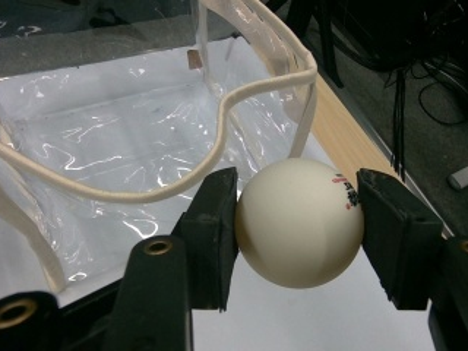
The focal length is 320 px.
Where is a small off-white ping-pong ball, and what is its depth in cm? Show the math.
Location: (299, 212)
Edge pixels: (299, 158), (299, 287)
Size in pixels = 287 - 158 = 129 px
True size ~ 3.9 cm
Depth = focal length * true size / size in pixels = 320 * 3.9 / 129 = 9.7 cm
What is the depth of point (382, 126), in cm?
137.8
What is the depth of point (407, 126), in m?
1.41
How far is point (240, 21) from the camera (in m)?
0.27
